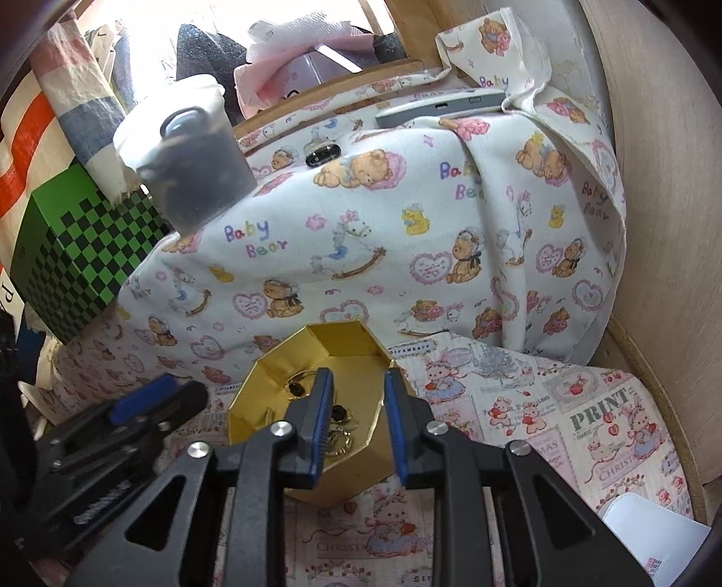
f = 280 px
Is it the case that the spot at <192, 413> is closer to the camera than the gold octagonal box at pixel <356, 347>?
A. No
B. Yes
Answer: B.
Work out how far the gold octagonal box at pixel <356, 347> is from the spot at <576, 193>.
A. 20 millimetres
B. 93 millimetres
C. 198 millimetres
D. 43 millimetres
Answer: C.
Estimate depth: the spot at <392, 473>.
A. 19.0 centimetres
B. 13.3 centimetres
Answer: B.
